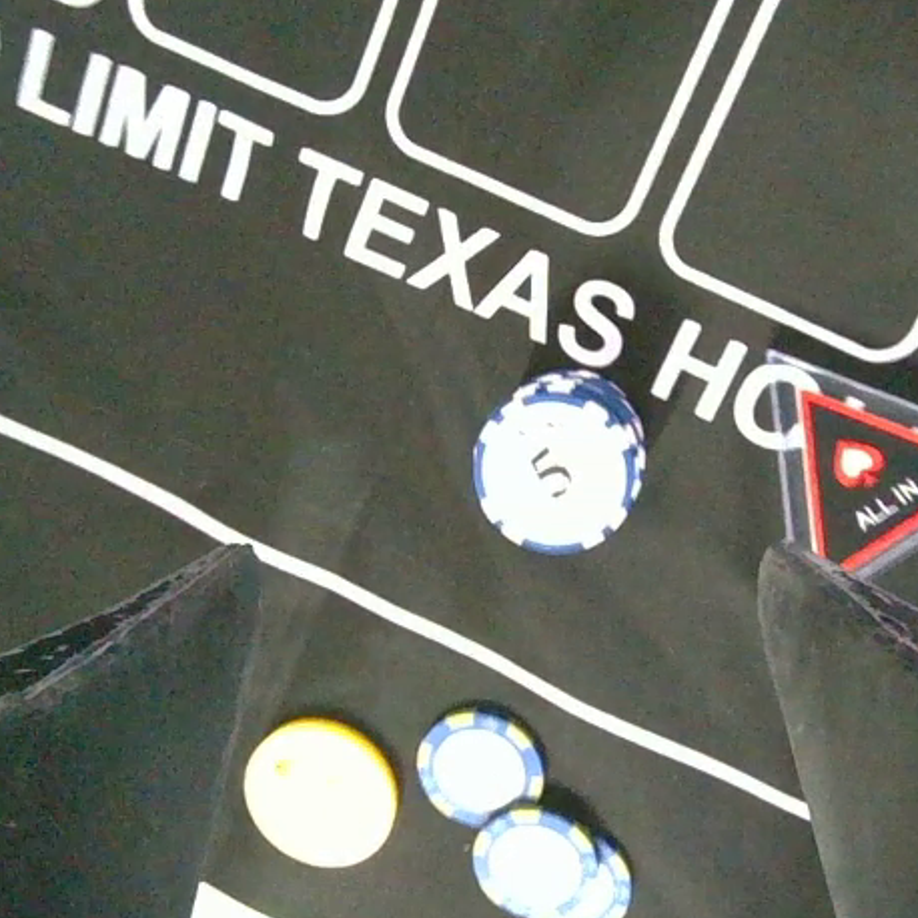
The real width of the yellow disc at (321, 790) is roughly 5.1 cm.
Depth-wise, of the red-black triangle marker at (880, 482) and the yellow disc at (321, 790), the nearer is the red-black triangle marker.
